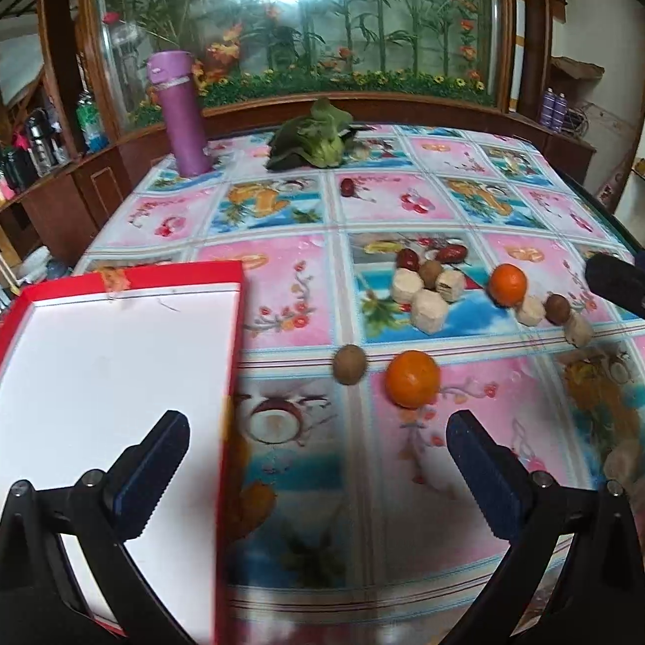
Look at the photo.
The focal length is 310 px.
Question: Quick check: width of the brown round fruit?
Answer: 22 mm.

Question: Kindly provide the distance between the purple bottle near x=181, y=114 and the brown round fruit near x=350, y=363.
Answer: 435 mm.

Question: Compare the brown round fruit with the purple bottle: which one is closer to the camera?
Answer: The brown round fruit.

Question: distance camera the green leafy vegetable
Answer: 345 mm.

